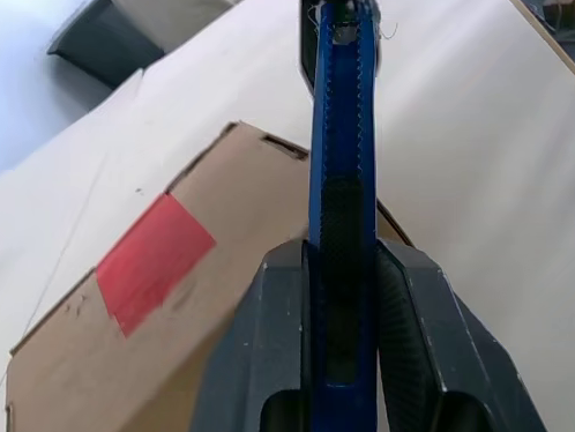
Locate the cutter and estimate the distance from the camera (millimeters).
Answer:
[340,169], 101 millimeters

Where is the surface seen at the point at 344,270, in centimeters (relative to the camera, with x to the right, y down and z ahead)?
(1.1, 1.1, 8.9)

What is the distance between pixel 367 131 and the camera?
0.10 meters

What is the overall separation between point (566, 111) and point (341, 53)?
0.17 m

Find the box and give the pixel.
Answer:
(159,410)

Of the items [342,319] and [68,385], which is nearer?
[342,319]

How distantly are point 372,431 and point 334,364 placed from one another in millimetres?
14

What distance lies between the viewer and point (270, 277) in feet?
0.25

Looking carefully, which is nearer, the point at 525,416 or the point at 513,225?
the point at 525,416

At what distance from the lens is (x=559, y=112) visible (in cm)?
22.8

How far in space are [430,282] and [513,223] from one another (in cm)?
14.9

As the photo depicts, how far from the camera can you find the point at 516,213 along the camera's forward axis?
0.20 m

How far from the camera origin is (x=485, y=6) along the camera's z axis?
0.33 m

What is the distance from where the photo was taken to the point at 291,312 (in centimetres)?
6.8

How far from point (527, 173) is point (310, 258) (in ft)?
0.55

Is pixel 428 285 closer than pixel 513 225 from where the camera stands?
Yes

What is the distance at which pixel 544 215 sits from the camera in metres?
0.20

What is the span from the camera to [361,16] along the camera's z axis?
0.12 meters

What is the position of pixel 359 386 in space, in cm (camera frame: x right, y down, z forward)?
(1.3, 3.2, 8.3)
